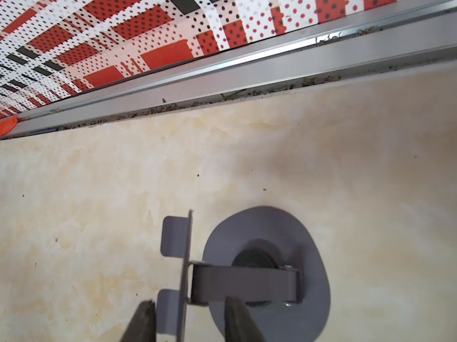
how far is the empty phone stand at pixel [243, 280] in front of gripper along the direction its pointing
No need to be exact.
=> About 42 mm along the axis.
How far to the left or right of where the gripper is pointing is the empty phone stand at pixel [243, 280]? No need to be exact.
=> 29 mm right, more or less.
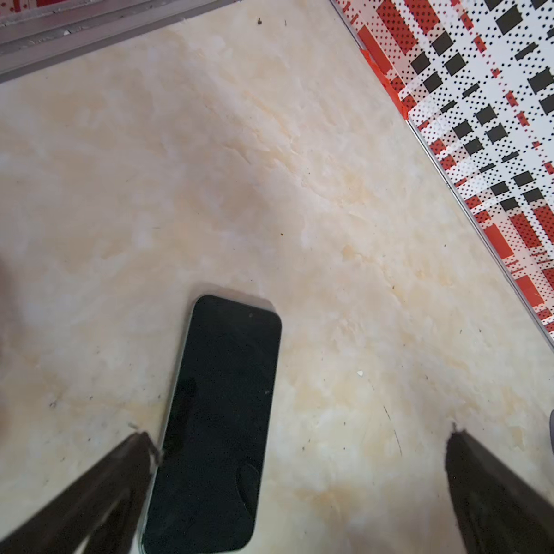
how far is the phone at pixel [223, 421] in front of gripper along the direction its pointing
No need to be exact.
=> About 85 mm along the axis.
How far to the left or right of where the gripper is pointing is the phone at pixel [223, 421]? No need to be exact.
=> 49 mm left, more or less.
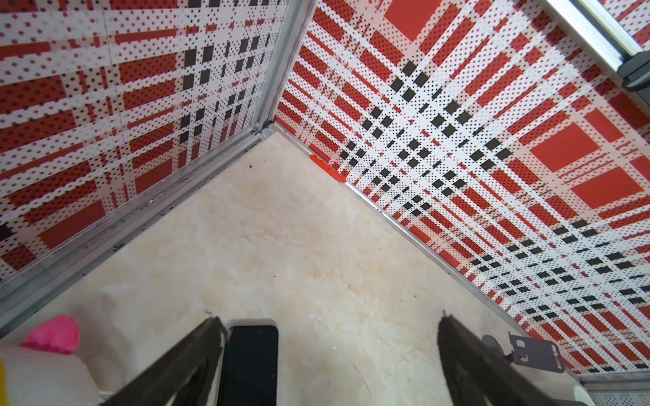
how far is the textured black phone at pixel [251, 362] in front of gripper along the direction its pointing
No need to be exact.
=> About 116 mm along the axis.
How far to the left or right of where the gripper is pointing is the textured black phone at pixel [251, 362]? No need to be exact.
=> 99 mm left, more or less.
